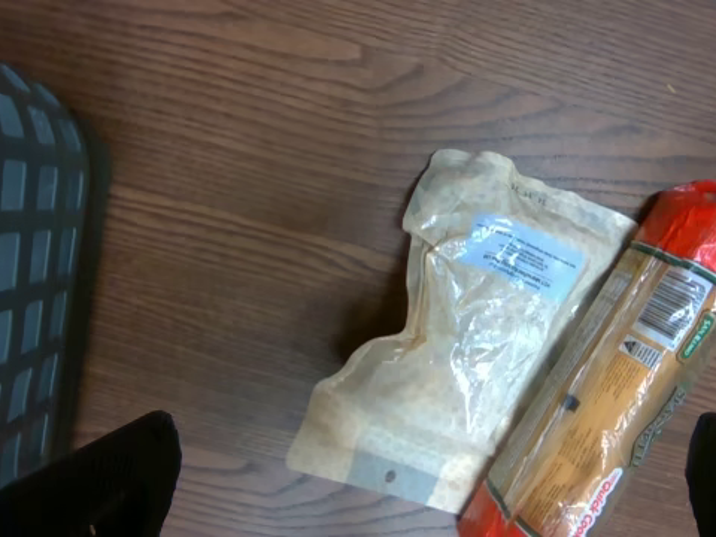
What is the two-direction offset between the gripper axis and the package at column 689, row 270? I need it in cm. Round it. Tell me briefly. Move 15 cm right and 5 cm down.
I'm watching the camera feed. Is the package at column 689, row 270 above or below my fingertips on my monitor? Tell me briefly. The package at column 689, row 270 appears above the fingertips in the picture.
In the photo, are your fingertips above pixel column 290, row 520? Yes.
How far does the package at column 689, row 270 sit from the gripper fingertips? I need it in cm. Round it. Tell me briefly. Looks like 23 cm.
